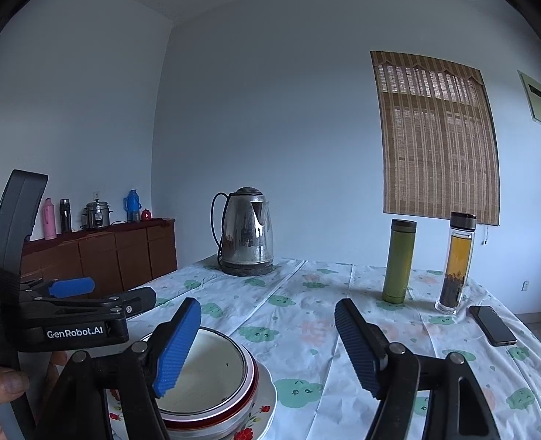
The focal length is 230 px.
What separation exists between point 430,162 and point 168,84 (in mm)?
3056

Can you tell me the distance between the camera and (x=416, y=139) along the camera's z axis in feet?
4.947

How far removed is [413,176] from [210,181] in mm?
1864

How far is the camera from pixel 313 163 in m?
1.809

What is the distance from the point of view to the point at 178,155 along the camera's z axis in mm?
2347

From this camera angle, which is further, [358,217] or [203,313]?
[358,217]

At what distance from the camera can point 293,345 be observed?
0.307 meters

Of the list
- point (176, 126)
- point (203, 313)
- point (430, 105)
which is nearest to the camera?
point (203, 313)

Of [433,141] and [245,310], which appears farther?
[433,141]

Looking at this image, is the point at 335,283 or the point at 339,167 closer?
the point at 335,283

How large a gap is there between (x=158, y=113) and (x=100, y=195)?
4.251 ft

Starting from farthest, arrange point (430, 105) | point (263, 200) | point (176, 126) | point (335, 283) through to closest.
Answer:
point (176, 126) → point (430, 105) → point (263, 200) → point (335, 283)

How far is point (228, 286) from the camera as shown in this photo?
0.541 meters

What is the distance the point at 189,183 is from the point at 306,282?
2.062 m

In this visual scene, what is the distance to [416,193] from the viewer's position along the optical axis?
1.554 metres

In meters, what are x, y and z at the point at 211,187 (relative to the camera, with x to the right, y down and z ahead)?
(-0.589, -0.335, 2.206)

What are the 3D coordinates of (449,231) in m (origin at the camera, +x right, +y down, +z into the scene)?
(0.386, 0.014, 0.377)

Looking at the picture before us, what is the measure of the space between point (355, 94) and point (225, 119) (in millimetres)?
1247

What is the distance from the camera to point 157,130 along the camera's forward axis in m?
2.472

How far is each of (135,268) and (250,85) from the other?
2119 millimetres

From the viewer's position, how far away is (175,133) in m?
2.343

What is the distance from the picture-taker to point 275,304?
0.448 metres

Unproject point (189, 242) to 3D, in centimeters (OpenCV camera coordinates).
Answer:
(-89.9, 23.5, 239.0)
